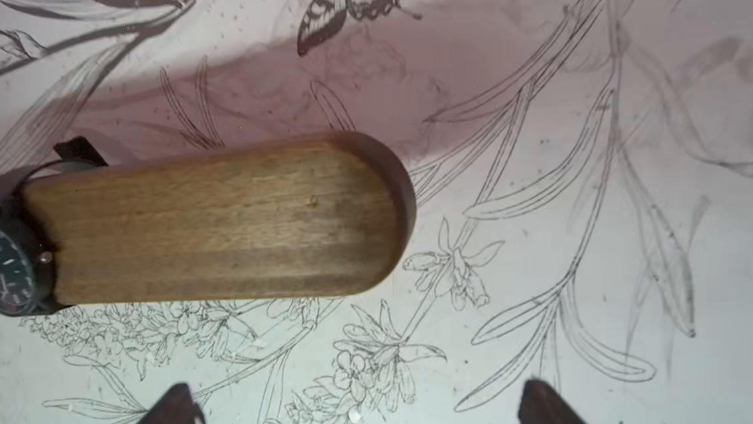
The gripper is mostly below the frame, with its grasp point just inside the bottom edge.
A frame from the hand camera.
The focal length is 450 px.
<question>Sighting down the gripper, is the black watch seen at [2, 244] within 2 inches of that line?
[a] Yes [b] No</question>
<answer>b</answer>
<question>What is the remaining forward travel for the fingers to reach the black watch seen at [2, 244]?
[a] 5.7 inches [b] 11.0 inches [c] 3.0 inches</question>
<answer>c</answer>
